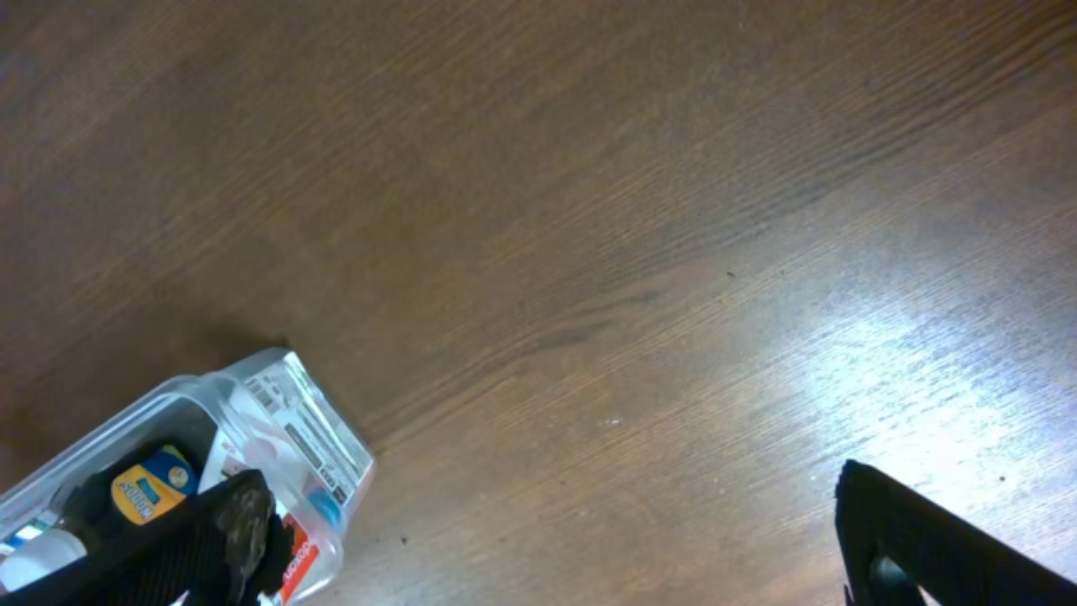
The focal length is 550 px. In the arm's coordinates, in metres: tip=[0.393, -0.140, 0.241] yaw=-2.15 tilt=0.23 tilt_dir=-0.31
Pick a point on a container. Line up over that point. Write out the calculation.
Container: at (248, 414)
Going straight down, the gripper lands at: (560, 275)
Gap right in the picture ≈ -0.156 m
Gap up in the picture ≈ -0.060 m
Picture right, in the arm's axes = (cos(yaw), sin(yaw)) = (cos(-2.15), sin(-2.15)) = (-0.547, -0.837)
Picture up, in the arm's axes = (-sin(yaw), cos(yaw)) = (0.837, -0.547)
Move = gap right * picture right + gap up * picture up = -0.156 * (-0.547, -0.837) + (-0.060) * (0.837, -0.547) = (0.035, 0.163) m
Goal = tip + move = (0.393, -0.140) + (0.035, 0.163) = (0.428, 0.023) m
Distance to move = sqrt(0.035^2 + 0.163^2) = 0.167 m
Lined up already (within 0.02 m)? 0.167 >= 0.02, so no
